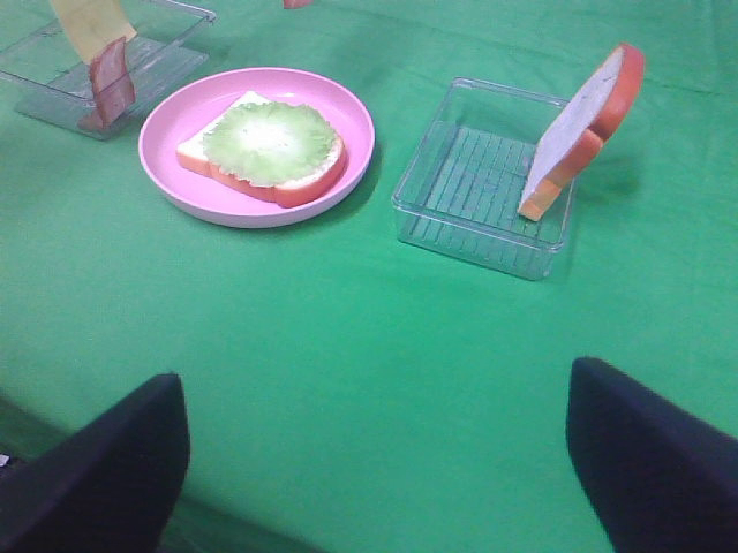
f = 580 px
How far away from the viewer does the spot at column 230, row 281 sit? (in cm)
44.5 cm
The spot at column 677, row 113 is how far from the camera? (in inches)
24.0 in
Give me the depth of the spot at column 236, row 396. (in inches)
15.1 in
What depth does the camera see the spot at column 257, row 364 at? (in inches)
15.7 in
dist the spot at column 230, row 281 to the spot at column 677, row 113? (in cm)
49.2 cm
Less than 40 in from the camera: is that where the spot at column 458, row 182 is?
yes
